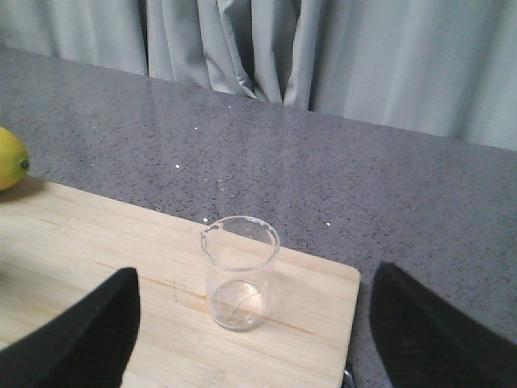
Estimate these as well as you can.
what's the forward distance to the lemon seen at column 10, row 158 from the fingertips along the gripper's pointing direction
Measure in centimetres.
23.1
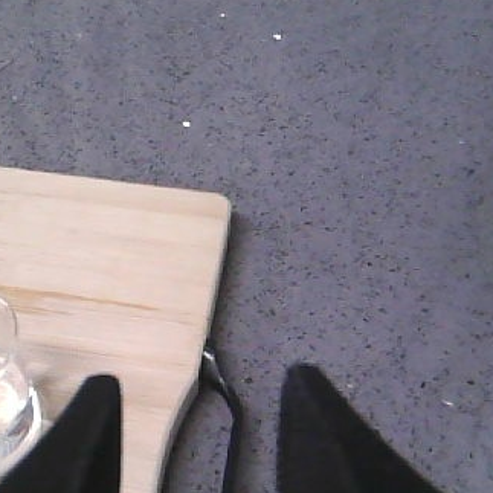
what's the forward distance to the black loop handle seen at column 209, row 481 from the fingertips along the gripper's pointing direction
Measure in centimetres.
13.6
